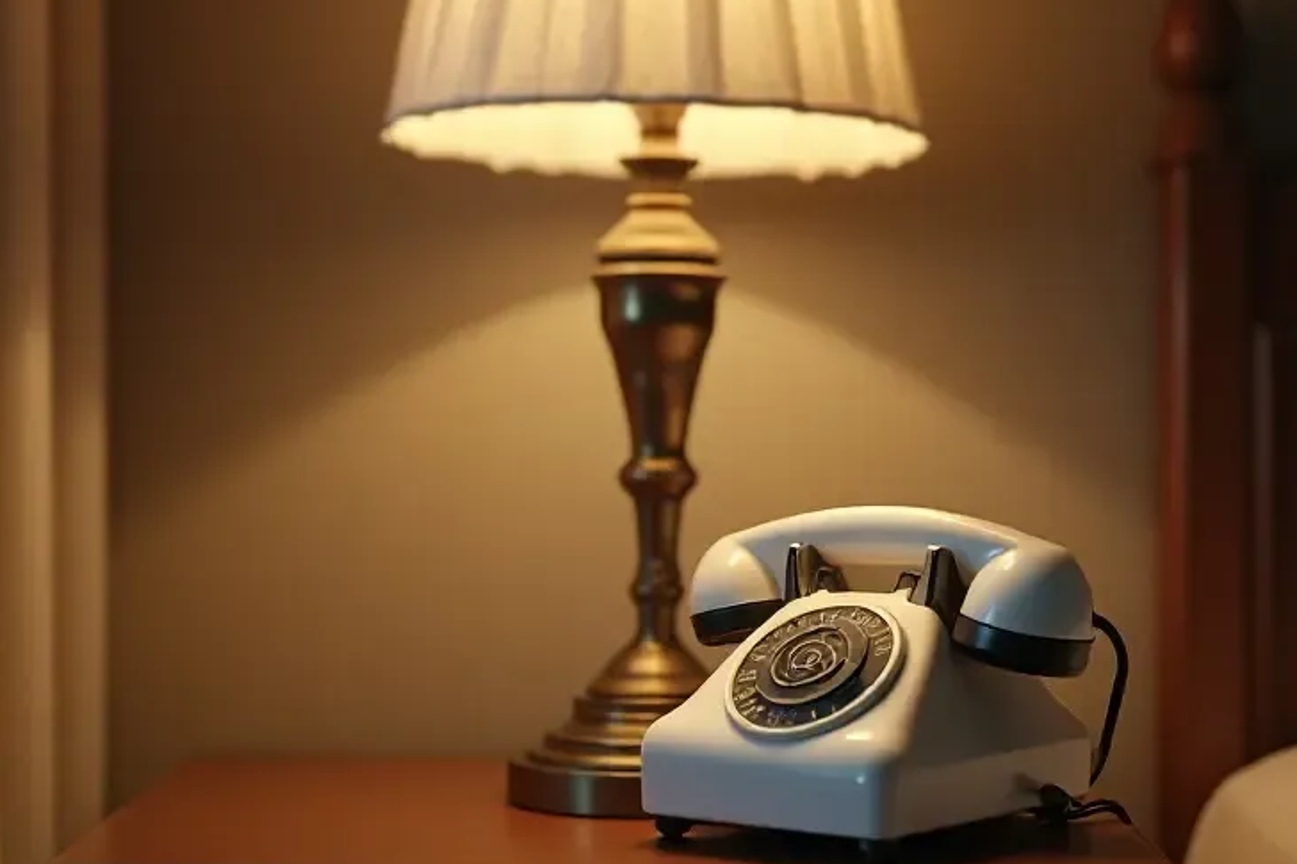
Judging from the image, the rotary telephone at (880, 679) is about 0.23 metres long.
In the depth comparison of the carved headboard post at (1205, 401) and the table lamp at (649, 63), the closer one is the table lamp.
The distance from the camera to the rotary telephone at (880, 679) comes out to 1.62 metres.
